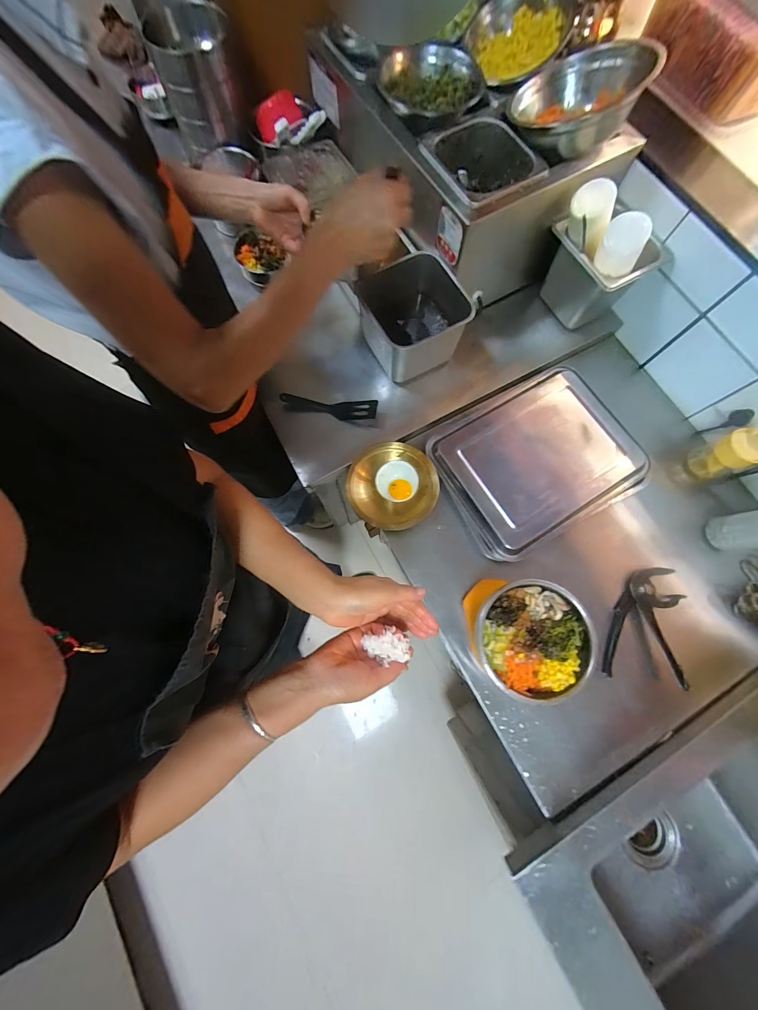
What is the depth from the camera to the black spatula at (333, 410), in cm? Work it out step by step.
Edge pixels: (281, 404), (377, 411)
Physical size across the view ≈ 19.5 cm
Size in pixels = √((377 - 281)² + (411 - 404)²) = 96 px
Focal length ≈ 340 px
Depth = focal length · physical size / size in pixels = 340 · 19.5 / 96 = 69.1 cm
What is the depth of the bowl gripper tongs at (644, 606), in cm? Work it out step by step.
Edge pixels: (635, 570), (688, 690)
Physical size across the view ≈ 24.0 cm
Size in pixels = √((688 - 635)² + (690 - 570)²) = 131 px
Depth = focal length · physical size / size in pixels = 340 · 24.0 / 131 = 62.3 cm
